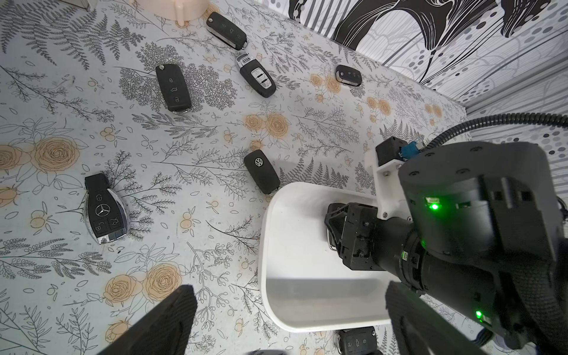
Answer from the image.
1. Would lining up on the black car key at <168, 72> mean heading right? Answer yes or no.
No.
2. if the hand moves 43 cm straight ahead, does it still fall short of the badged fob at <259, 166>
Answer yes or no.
No.
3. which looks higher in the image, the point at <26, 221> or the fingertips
The point at <26, 221>.
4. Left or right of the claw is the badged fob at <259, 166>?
left
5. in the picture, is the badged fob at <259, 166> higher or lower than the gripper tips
Higher.
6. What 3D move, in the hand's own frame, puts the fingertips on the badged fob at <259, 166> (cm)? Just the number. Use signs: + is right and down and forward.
(-4.2, 3.4, 21.5)
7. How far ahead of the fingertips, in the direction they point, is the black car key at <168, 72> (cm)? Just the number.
25.3
